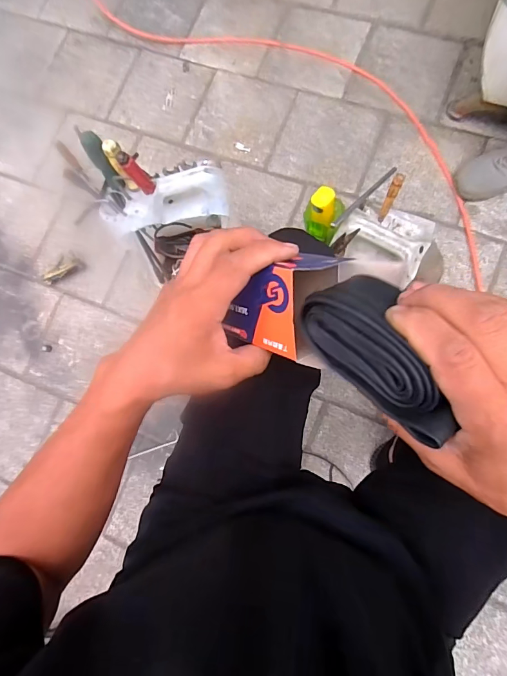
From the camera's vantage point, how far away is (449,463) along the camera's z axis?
0.24 metres

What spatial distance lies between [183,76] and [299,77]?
12.82 inches

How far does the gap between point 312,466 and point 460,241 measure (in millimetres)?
630

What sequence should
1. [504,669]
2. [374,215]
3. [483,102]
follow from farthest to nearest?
[483,102], [504,669], [374,215]

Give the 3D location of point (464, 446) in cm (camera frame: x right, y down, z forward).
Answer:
(12.4, 6.4, 22.6)

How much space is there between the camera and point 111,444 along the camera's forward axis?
1.083 ft

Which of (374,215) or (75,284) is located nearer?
(374,215)

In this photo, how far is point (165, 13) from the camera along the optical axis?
3.804 ft

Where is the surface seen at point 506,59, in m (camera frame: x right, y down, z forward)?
(0.494, -0.542, 0.761)

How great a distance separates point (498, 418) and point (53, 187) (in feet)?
3.94

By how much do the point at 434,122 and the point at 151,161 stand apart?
744 mm

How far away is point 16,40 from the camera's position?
1.20 metres

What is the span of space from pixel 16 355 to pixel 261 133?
2.880 ft

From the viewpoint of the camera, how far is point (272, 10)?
3.590 ft

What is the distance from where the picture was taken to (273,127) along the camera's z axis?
1052mm

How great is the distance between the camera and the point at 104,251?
1.04 meters

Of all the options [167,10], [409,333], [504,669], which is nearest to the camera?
[409,333]

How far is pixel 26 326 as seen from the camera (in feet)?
3.46

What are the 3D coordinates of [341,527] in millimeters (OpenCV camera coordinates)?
(88, 192, 389)

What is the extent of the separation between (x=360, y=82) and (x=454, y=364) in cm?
108.7

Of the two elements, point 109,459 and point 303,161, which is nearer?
point 109,459

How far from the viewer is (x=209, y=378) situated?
32.2 centimetres

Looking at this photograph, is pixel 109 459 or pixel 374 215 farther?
pixel 374 215
